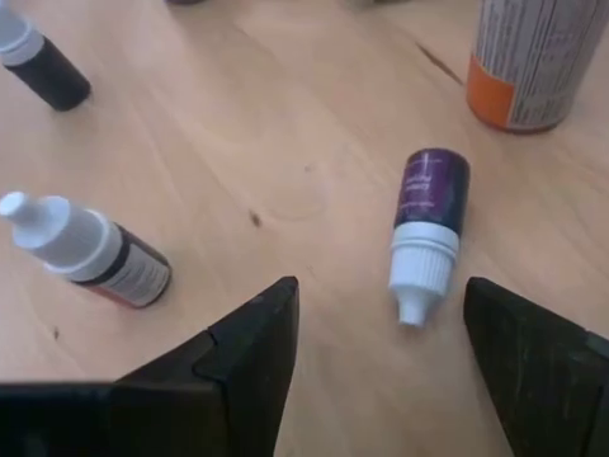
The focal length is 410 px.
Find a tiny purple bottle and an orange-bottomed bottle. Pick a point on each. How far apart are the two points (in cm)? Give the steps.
Tiny purple bottle: pixel (425, 231), depth ≈ 10.6 cm
Orange-bottomed bottle: pixel (533, 59), depth ≈ 10.6 cm
Offset in the image plane ≈ 5.3 cm
Depth offset = 10.6 − 10.6 = 0.0 cm
Total distance = √(offset in the image plane² + depth offset²) = √(5.3² + 0.0²) = 5.3 cm
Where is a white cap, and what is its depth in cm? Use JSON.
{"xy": [84, 248], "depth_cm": 10.1}
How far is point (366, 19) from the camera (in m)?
0.169
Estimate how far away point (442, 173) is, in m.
0.112
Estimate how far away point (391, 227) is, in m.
0.126
